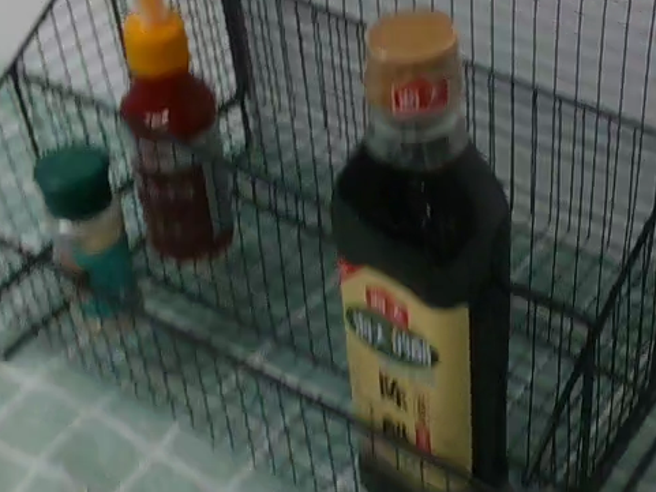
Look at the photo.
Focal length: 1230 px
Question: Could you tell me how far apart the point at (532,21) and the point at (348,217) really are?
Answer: Estimated: 9.9 in.

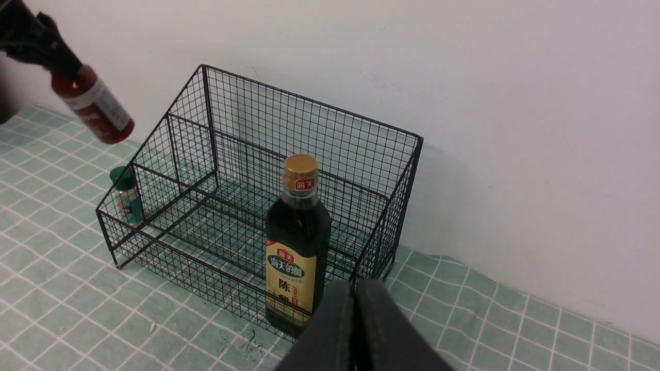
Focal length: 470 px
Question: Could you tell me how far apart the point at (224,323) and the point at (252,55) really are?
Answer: Estimated: 15.6 in.

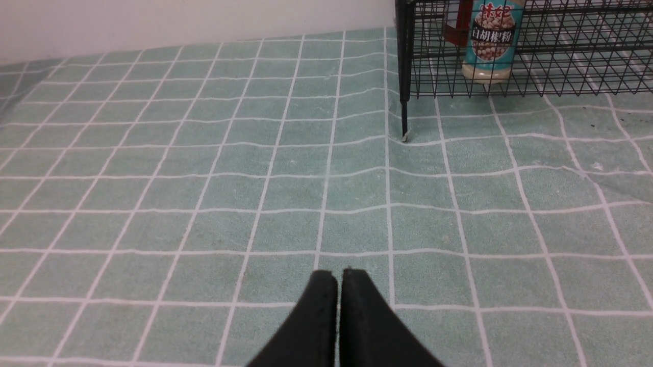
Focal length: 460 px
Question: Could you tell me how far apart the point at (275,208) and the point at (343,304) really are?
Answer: Estimated: 9.1 in.

